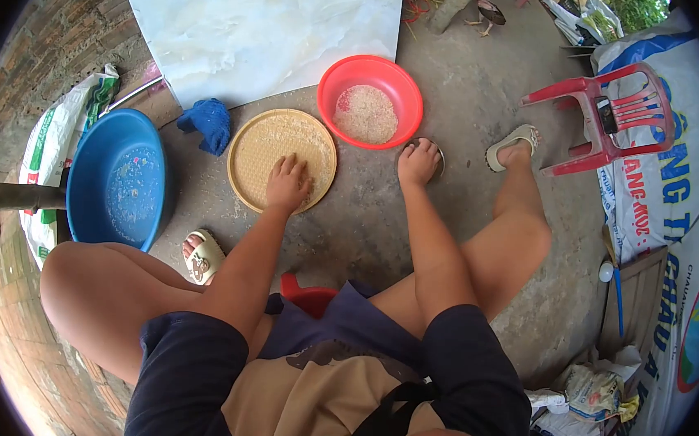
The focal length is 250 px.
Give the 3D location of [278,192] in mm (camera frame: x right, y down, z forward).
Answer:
(-140, -51, 487)

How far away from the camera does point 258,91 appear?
0.57 m

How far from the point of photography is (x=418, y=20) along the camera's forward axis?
2.145ft

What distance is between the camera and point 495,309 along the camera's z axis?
1.102 feet

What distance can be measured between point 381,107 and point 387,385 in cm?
63.9

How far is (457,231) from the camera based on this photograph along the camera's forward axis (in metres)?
0.70

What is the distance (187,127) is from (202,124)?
0.175 feet

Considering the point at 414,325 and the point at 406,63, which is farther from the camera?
the point at 406,63

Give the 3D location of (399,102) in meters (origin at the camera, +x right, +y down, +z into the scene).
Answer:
(0.131, -0.307, 0.616)

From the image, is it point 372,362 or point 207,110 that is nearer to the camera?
point 372,362

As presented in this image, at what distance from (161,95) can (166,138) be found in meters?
0.15

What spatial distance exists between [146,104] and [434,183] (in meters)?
0.90

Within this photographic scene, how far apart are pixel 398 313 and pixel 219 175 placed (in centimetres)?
52.4

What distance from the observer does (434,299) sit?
0.32 m

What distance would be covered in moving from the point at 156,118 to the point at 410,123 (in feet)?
2.37

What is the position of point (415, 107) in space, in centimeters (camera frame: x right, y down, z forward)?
(16.8, -27.9, 58.3)

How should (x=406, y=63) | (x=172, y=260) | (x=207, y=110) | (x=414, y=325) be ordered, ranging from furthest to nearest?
(x=406, y=63), (x=172, y=260), (x=207, y=110), (x=414, y=325)

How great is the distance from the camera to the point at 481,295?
12.98 inches

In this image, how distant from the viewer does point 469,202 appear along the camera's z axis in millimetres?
685

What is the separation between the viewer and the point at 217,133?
0.54m

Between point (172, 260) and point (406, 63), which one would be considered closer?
point (172, 260)

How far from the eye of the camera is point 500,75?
2.354 ft

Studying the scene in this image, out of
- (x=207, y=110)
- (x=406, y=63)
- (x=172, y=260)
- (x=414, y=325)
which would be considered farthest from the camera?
(x=406, y=63)
